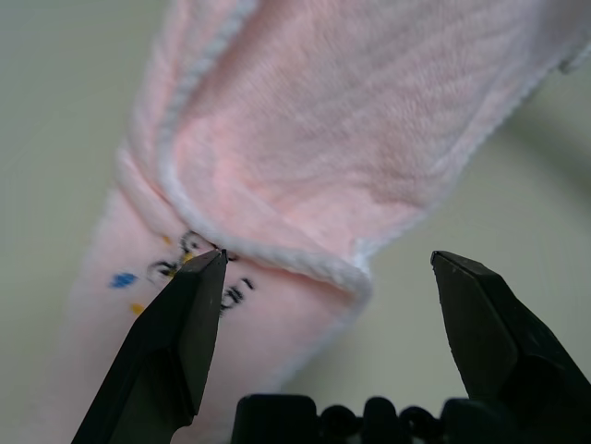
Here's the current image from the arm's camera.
Who's closer to the camera, point column 114, row 333 or point column 15, row 146?
a) point column 15, row 146
b) point column 114, row 333
b
Depth comparison between point column 573, row 314 and the small dark logo @ column 236, row 294: which is farther?
a) the small dark logo @ column 236, row 294
b) point column 573, row 314
b
From where the camera is, is point column 126, row 98 the more distant one compared to point column 458, row 378?
a) Yes
b) No
a
distance camera point column 573, row 258
a) 281 millimeters
b) 145 millimeters
c) 75 millimeters
d) 546 millimeters
a
Point column 486, row 370 is how far from the camera?
a) 229 millimeters
b) 140 millimeters
c) 53 millimeters
d) 86 millimeters
d
